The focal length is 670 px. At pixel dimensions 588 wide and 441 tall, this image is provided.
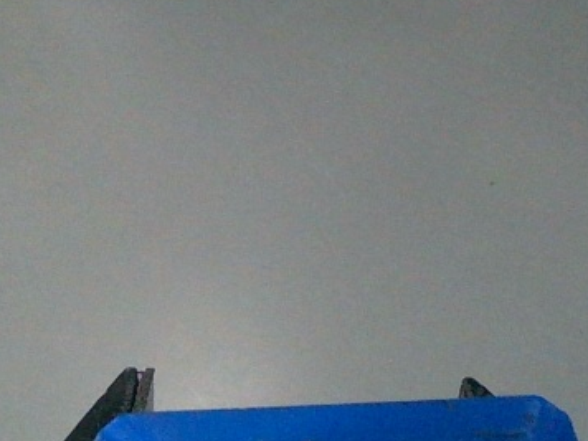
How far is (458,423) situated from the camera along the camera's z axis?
0.215 ft

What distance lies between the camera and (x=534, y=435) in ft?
0.222

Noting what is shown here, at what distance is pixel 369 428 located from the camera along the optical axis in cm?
6.6

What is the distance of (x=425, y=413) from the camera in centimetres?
6.7

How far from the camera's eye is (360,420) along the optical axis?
6.7 centimetres
